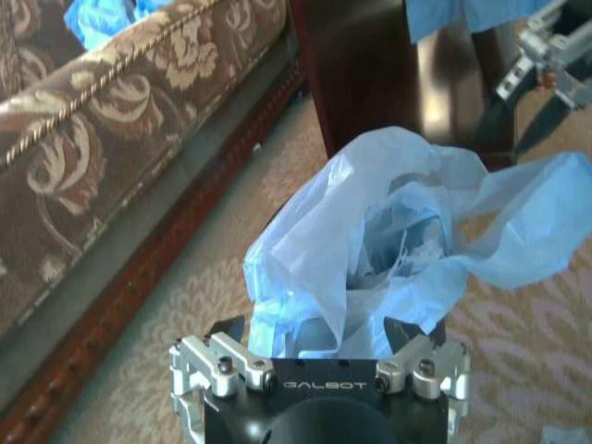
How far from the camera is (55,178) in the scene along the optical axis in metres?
0.531

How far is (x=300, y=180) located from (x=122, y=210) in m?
0.520

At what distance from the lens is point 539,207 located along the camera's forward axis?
10.77 inches

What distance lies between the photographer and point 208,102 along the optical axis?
804mm

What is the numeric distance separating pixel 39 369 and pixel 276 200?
2.087 feet

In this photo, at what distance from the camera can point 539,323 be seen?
1.537 feet

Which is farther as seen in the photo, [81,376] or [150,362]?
[150,362]

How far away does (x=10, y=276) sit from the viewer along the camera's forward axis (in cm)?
47.5

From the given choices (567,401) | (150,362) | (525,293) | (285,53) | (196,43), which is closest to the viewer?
(567,401)

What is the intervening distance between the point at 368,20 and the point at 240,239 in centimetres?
55.2

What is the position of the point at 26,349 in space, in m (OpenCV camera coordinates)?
(-0.509, 0.173, 0.555)

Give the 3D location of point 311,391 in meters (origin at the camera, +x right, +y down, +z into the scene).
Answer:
(0.004, 0.052, 0.126)

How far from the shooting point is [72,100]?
56.9 cm

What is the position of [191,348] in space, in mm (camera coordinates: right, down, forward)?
(-53, 45, 145)

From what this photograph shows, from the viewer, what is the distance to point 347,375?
13.3 cm

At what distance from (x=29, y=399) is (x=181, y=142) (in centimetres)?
48.3

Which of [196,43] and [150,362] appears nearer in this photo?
[150,362]

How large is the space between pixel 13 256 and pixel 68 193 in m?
0.110

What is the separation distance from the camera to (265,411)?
119mm

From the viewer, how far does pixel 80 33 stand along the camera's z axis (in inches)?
39.99

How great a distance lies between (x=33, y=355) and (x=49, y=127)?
0.323 meters

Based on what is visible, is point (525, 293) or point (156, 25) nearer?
point (525, 293)

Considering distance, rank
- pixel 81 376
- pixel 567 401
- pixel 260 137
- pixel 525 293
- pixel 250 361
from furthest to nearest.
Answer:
pixel 260 137 > pixel 81 376 > pixel 525 293 > pixel 567 401 > pixel 250 361
